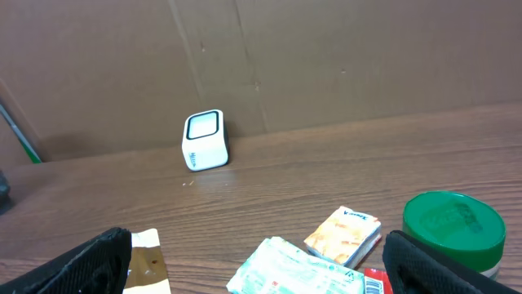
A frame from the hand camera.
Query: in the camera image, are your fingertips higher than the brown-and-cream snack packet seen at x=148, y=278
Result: yes
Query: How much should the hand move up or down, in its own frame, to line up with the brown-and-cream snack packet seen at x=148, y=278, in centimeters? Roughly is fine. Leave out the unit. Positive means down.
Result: 21
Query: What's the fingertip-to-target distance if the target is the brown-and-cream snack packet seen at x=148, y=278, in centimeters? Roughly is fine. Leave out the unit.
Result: 29
